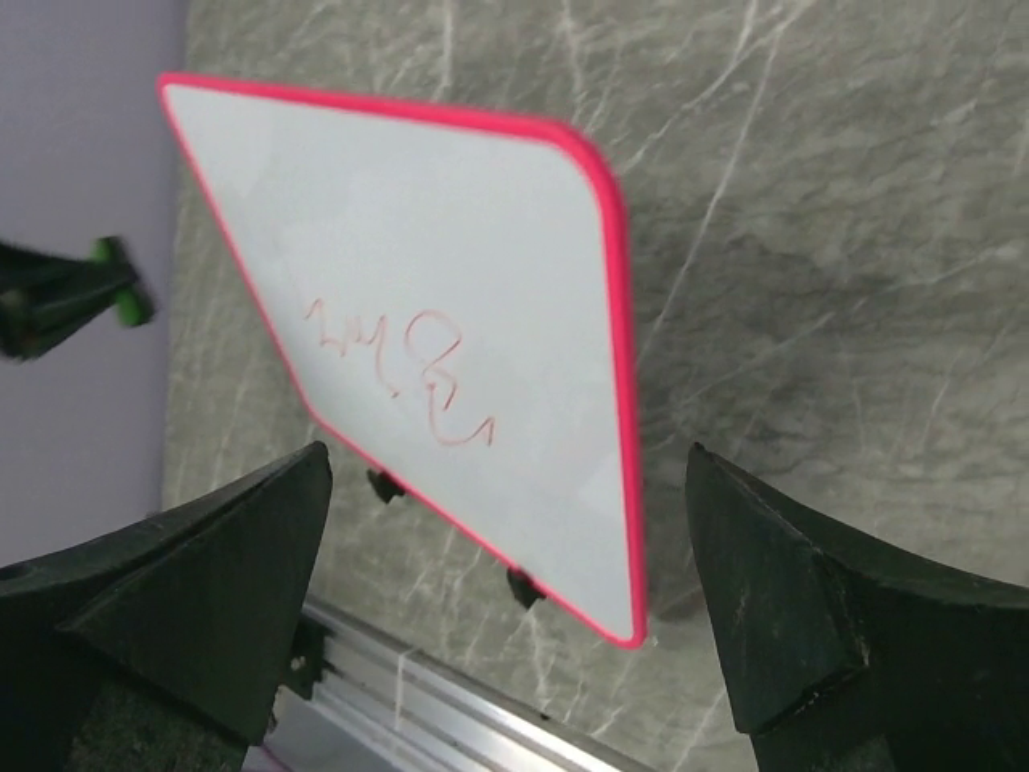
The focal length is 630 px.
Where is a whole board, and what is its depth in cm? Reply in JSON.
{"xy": [402, 209], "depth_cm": 25.7}
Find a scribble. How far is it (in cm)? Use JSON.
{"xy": [434, 373], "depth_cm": 32.3}
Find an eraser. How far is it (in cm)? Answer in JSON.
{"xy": [134, 301], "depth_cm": 49.7}
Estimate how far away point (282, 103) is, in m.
0.278
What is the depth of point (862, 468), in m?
0.300
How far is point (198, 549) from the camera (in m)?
0.091
